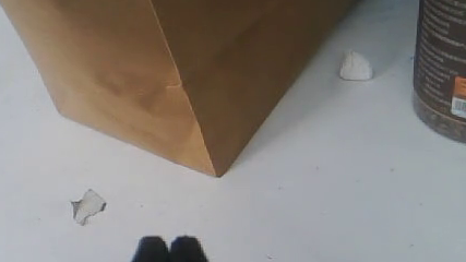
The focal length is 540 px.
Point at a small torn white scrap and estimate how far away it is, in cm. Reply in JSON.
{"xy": [91, 205], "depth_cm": 32.5}
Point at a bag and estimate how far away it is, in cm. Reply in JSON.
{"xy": [168, 14], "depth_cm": 23.9}
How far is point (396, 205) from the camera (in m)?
0.27
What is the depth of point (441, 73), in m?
0.27
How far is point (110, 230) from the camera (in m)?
0.31
